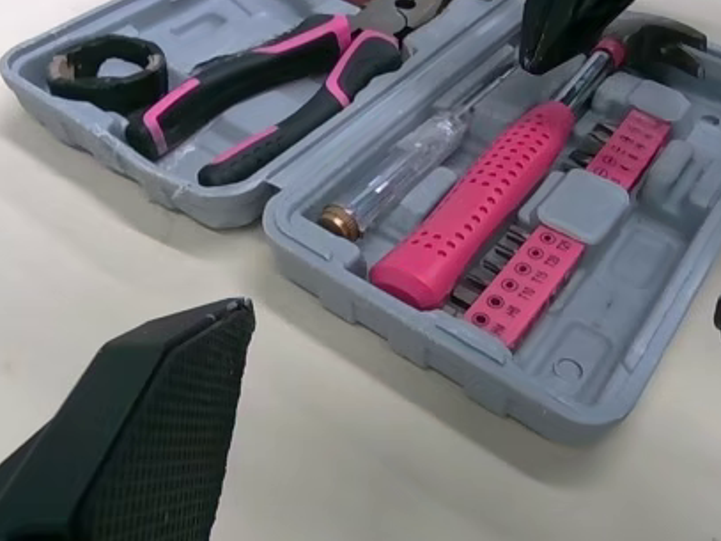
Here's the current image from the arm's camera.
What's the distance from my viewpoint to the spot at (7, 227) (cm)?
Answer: 22.9 centimeters
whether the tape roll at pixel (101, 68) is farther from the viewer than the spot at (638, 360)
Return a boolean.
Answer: True
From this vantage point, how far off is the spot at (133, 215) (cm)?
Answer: 23.1 centimeters
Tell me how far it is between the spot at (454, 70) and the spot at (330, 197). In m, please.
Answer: 0.082 meters
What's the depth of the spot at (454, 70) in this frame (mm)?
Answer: 264 millimeters
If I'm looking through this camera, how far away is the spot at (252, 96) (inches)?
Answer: 10.4 inches
